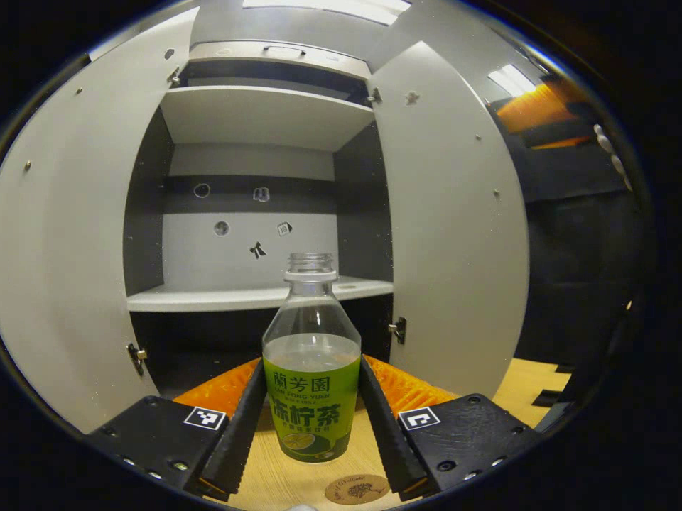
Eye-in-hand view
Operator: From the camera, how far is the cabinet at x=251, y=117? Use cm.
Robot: ~40 centimeters
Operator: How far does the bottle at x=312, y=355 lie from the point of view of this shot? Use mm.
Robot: ~102 millimeters
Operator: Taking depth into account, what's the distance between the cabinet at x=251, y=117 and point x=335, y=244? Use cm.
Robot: ~45 centimeters
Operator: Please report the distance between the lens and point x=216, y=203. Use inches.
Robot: ~20 inches
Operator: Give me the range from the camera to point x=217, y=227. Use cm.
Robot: ~50 centimeters
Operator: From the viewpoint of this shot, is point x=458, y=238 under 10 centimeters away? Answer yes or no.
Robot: No
